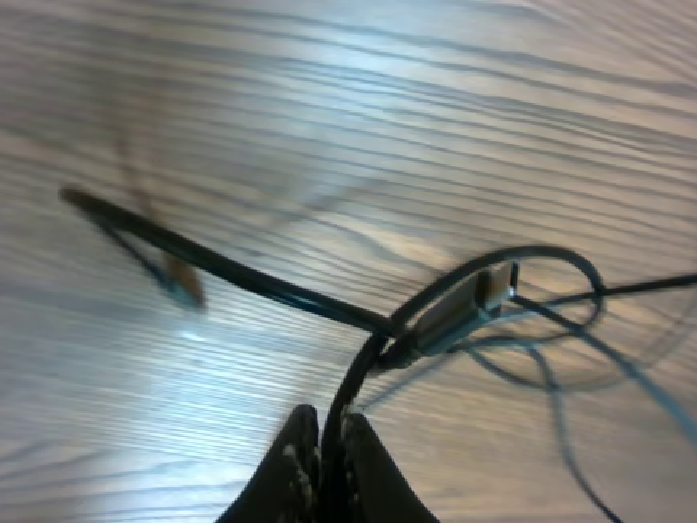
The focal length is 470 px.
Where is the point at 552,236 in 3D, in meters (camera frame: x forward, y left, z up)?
(0.263, -0.113, 0.014)

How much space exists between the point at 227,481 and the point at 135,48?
0.239m

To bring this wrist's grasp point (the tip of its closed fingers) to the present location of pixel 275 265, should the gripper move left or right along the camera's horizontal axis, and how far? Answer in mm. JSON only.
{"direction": "left", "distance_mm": 34}

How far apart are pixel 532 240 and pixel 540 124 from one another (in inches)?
2.45

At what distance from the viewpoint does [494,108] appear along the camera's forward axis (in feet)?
0.751

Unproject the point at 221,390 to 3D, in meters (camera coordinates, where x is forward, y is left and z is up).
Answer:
(0.257, 0.070, -0.070)

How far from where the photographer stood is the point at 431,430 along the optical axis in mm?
300

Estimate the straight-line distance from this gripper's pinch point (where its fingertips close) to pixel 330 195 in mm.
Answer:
149

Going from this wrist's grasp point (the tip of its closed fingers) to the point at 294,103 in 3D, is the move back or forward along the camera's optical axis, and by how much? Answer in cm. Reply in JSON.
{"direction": "forward", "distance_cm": 11.4}

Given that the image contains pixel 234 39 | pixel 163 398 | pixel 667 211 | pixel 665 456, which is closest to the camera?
pixel 234 39

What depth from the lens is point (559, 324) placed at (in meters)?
0.288

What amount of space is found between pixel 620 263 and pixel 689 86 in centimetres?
9.9

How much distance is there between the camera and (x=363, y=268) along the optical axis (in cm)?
24.7

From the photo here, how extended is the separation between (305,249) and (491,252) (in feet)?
0.334

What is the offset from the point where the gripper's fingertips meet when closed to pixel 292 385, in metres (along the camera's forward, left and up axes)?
(0.170, 0.029, -0.036)

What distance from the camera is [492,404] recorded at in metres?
0.302

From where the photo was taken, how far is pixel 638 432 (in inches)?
13.42

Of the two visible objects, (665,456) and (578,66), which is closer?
(578,66)

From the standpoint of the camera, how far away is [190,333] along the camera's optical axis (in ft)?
0.789

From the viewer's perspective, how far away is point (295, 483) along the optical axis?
0.063 meters

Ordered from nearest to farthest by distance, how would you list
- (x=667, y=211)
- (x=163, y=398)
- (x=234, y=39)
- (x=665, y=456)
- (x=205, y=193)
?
(x=234, y=39) < (x=205, y=193) < (x=163, y=398) < (x=667, y=211) < (x=665, y=456)

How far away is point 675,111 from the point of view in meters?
0.250

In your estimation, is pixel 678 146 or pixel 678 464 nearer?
pixel 678 146

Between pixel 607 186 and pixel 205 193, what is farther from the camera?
pixel 607 186

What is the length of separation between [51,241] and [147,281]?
0.045 metres

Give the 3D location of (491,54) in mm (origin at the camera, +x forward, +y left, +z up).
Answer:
(219, -66, 96)

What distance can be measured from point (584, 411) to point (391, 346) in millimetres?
157
